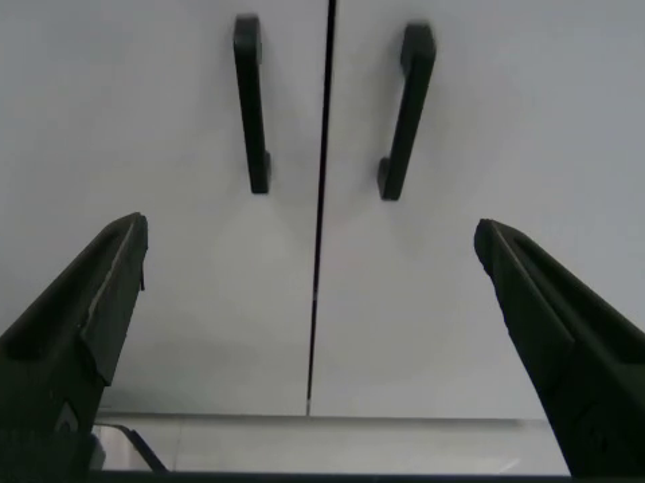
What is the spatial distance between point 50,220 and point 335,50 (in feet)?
0.79

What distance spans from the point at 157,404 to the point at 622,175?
0.57 metres

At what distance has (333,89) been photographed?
238 mm

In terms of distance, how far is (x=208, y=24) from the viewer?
21.3 centimetres

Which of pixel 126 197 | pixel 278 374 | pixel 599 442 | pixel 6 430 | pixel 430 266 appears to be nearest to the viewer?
pixel 6 430

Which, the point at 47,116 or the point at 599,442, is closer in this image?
the point at 599,442

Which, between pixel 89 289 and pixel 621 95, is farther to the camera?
pixel 621 95

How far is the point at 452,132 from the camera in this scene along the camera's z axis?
26.2cm

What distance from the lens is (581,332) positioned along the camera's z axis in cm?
8.6

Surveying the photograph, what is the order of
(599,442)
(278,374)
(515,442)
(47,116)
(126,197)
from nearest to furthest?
(599,442) → (47,116) → (126,197) → (278,374) → (515,442)

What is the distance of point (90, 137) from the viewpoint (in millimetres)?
258

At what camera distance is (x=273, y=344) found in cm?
45.3

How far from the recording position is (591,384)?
0.270 feet

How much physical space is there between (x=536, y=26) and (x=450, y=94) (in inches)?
1.89

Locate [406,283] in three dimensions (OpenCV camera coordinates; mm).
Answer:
(70, 35, 375)

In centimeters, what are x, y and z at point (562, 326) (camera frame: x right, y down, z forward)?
(4.7, 1.7, 9.0)

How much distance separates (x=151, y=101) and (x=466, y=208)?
21.6 cm

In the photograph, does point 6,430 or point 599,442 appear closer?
point 6,430

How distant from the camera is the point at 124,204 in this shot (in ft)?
0.98

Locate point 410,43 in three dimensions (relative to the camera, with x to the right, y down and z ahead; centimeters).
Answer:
(4.1, -9.3, 20.9)

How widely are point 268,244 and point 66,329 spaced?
25.7 centimetres

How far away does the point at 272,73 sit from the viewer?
0.755ft

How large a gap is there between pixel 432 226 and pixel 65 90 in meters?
0.25
